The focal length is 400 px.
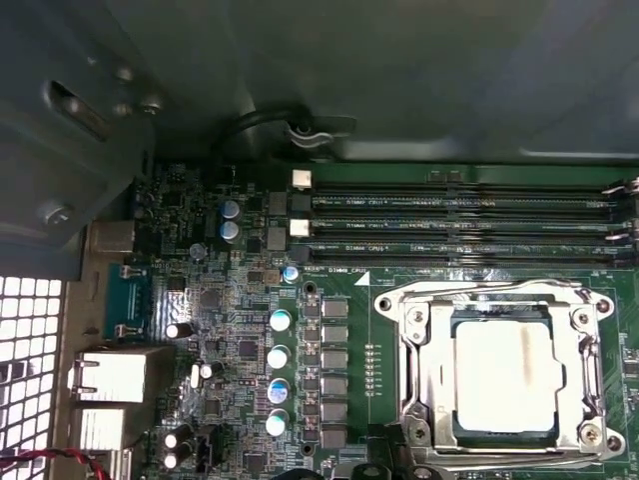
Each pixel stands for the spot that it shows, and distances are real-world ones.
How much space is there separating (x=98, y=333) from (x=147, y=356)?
0.090 ft

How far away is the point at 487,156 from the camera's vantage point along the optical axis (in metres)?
0.174

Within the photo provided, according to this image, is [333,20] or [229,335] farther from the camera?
[229,335]

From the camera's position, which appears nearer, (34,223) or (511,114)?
(34,223)

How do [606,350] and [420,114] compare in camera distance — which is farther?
[606,350]

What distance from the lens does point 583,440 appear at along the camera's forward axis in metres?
0.156

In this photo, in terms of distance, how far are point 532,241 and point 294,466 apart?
14.0 cm

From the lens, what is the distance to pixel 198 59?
0.108 meters

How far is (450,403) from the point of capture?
0.158 m

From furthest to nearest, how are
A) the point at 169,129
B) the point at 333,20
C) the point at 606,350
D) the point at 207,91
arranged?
the point at 606,350
the point at 169,129
the point at 207,91
the point at 333,20

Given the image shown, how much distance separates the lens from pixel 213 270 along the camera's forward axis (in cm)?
17.2

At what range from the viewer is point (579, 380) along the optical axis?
16.0 centimetres

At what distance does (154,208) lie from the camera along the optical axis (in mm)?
176

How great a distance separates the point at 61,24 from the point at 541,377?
7.64 inches

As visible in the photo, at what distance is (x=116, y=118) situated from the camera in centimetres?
11.4

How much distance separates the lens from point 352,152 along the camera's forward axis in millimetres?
175

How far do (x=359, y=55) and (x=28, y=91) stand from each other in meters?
0.080

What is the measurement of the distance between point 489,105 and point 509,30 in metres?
0.038

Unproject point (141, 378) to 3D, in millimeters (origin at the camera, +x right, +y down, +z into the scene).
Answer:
(-63, 47, 139)

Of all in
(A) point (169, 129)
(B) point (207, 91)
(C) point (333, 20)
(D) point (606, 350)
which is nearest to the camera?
(C) point (333, 20)

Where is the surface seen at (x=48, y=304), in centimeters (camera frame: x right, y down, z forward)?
(-8.9, 2.0, 12.8)

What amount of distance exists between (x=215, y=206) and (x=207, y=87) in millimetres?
64

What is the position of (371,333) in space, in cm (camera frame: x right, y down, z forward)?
(2.2, 3.8, 16.8)
